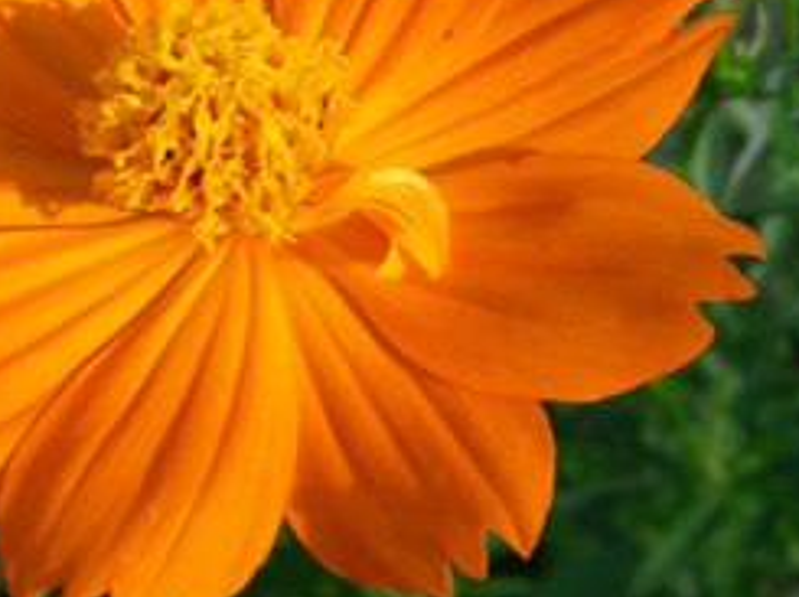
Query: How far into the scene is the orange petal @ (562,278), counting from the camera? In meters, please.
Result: 0.17 meters
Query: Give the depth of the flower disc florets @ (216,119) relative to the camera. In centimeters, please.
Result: 18 centimeters
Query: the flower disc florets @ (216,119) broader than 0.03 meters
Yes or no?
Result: No
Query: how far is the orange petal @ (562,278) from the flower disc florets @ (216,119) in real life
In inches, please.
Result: 1 inch
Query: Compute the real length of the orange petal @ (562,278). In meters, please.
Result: 0.02 meters
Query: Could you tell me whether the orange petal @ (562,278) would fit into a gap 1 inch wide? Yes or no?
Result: Yes
